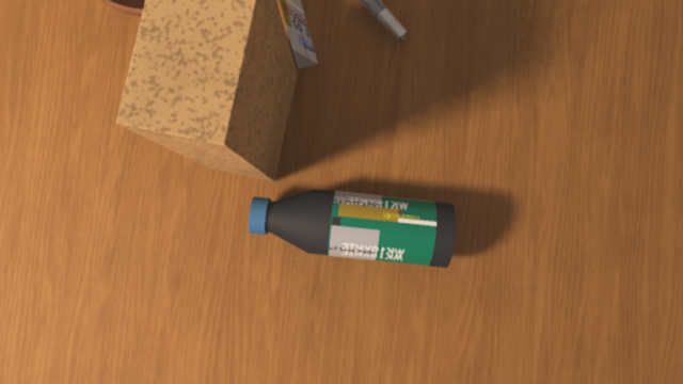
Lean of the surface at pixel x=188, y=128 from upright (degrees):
90°
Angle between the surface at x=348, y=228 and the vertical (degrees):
83°
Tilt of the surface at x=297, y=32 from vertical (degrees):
20°
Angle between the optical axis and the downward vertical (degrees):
4°
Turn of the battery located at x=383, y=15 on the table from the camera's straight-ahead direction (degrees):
39°
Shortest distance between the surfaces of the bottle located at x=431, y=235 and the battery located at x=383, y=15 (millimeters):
138 millimeters
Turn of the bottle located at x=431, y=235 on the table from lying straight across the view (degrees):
6°
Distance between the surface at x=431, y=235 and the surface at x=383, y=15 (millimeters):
196 millimeters
